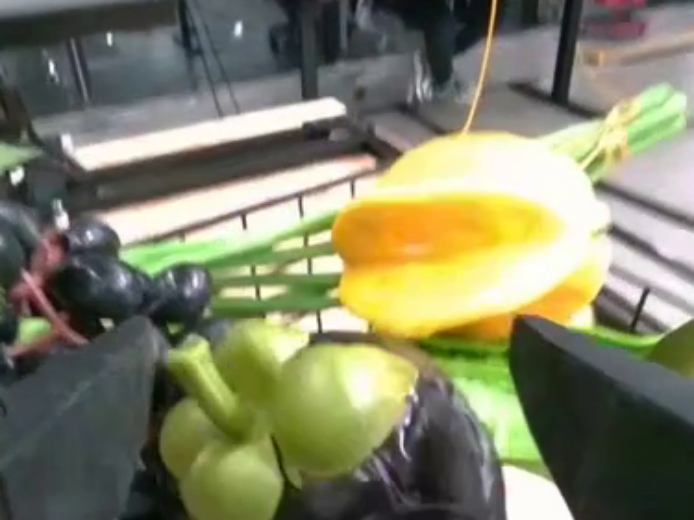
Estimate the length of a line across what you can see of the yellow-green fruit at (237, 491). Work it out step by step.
Actual size ≈ 2.0 cm
Edge pixels: (185, 506), (282, 479)
Apparent size = √((282 − 185)² + (506 − 479)²) = 101 px
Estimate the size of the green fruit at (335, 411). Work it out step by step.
Actual size ≈ 2.7 cm
Edge pixels: (312, 475), (361, 344)
Apparent size = √((361 − 312)² + (475 − 344)²) = 140 px
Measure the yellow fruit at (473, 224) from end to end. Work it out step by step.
Actual size ≈ 8.6 cm
Edge pixels: (345, 263), (594, 189)
Apparent size = √((594 − 345)² + (263 − 189)²) = 260 px
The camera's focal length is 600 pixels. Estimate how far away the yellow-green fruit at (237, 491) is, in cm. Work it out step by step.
Depth = focal length × actual size / apparent size = 600 × 2.0 / 101 = 11.9 cm
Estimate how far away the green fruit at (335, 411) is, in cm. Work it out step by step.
Depth = focal length × actual size / apparent size = 600 × 2.7 / 140 = 11.6 cm
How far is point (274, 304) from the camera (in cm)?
24.8
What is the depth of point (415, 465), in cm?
11.4
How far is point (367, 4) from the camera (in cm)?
211.2
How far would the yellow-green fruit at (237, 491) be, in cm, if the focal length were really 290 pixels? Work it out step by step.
Depth = focal length × actual size / apparent size = 290 × 2.0 / 101 = 5.7 cm
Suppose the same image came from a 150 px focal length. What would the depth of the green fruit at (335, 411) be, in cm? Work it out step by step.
Depth = focal length × actual size / apparent size = 150 × 2.7 / 140 = 2.9 cm
